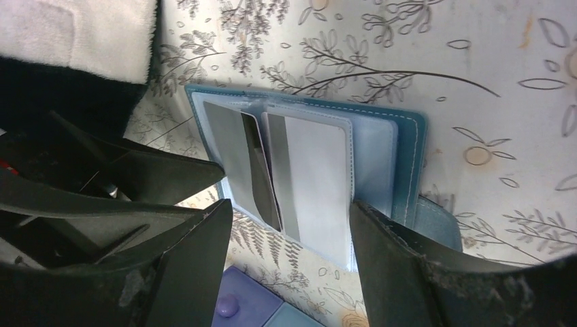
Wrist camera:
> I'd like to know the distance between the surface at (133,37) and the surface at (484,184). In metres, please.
about 0.210 m
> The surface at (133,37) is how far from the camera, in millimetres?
about 185 mm
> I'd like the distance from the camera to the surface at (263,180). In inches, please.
about 7.3 in
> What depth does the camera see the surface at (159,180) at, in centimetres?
about 21.7 cm
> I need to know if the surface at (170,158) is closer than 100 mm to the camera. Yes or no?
no
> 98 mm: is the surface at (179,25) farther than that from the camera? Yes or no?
yes
